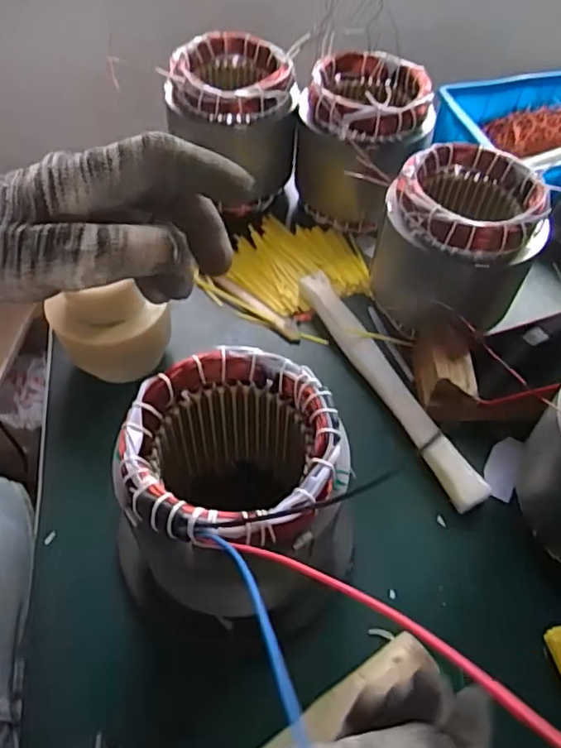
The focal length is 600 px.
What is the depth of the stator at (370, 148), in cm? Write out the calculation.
Endpoints: (365, 51), (365, 232)
Physical size ≈ 21.9 cm
Apparent size = 232 - 51 = 181 px
Distance from the camera = focal length · physical size / apparent size = 600 · 21.9 / 181 = 72.6 cm
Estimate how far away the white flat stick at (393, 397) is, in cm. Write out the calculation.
Endpoints: (305, 276), (477, 504)
Physical size ≈ 28.7 cm
Apparent size = √((477 - 305)² + (504 - 276)²) = 286 px
Distance from the camera = focal length · physical size / apparent size = 600 · 28.7 / 286 = 60.2 cm
